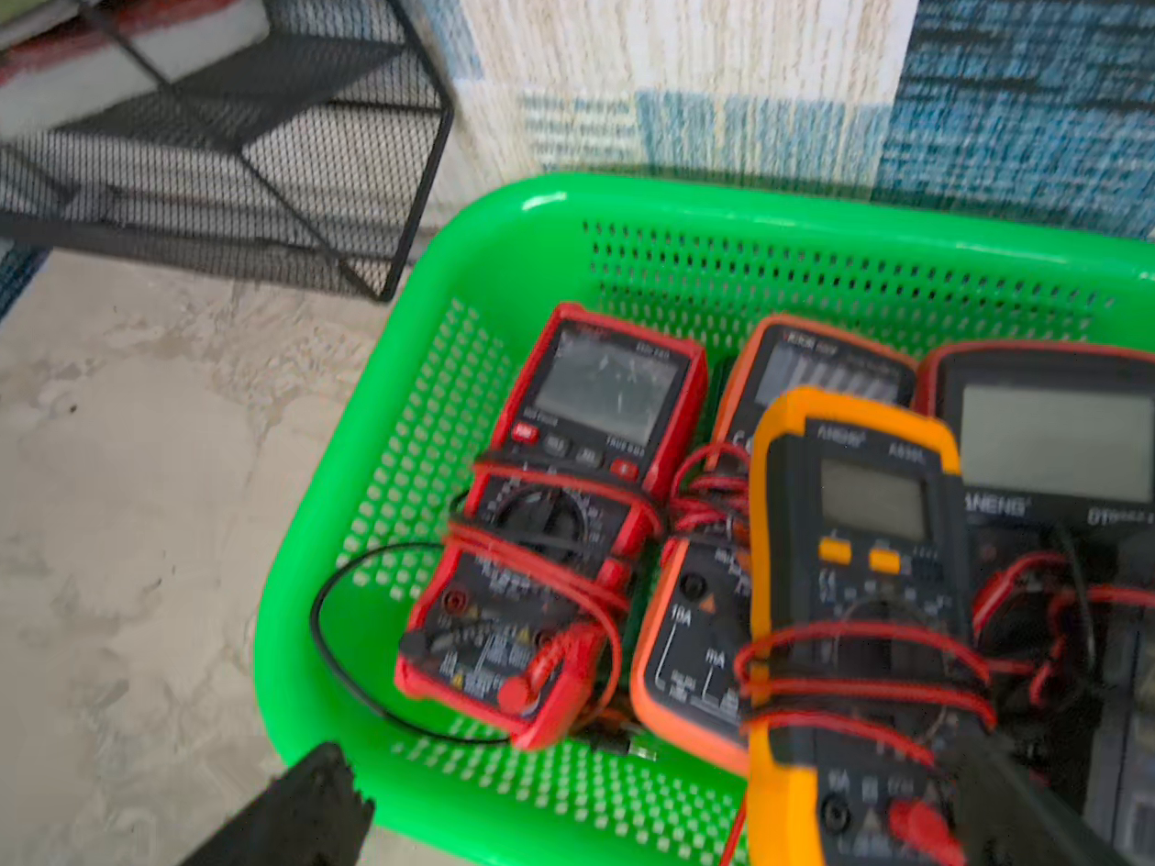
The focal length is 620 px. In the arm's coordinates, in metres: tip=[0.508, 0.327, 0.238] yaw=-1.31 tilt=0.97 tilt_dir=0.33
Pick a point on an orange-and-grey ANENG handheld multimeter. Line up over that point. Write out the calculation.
Orange-and-grey ANENG handheld multimeter: pixel (860, 673)
Going straight down, the gripper lands at: (697, 792)
Gap right in the image ≈ 0.049 m
Gap up in the image ≈ 0.026 m
Image right, in the arm's axes = (cos(yaw), sin(yaw)) = (cos(-1.31), sin(-1.31)) = (0.258, -0.966)
Image up, in the arm's axes = (-sin(yaw), cos(yaw)) = (0.966, 0.258)
Move = gap right × image right + gap up × image up = 0.049 × (0.258, -0.966) + 0.026 × (0.966, 0.258) = (0.038, -0.041) m
Goal = tip + move = (0.508, 0.327) + (0.038, -0.041) = (0.546, 0.286) m
Distance to move = √(0.038² + (-0.041)²) = 0.056 m
Lined up already (within 0.02 m)? 0.056 ≥ 0.02, so no
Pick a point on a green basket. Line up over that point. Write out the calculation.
Green basket: pixel (690, 260)
Going straight down, the gripper lands at: (697, 792)
Gap right in the image ≈ 0.004 m
Gap up in the image ≈ 0.224 m
Image right, in the arm's axes = (cos(yaw), sin(yaw)) = (cos(-1.31), sin(-1.31)) = (0.258, -0.966)
Image up, in the arm's axes = (-sin(yaw), cos(yaw)) = (0.966, 0.258)
Move = gap right × image right + gap up × image up = 0.004 × (0.258, -0.966) + 0.224 × (0.966, 0.258) = (0.217, 0.054) m
Goal = tip + move = (0.508, 0.327) + (0.217, 0.054) = (0.725, 0.381) m
Distance to move = √(0.217² + 0.054²) = 0.224 m
Lined up already (within 0.02 m)? 0.224 ≥ 0.02, so no
